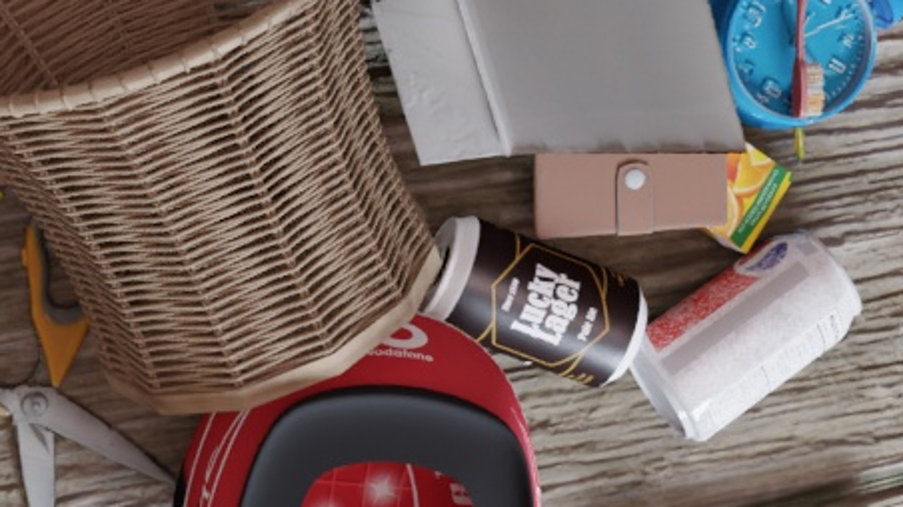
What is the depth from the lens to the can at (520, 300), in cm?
110.1
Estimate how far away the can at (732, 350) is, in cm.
114.3
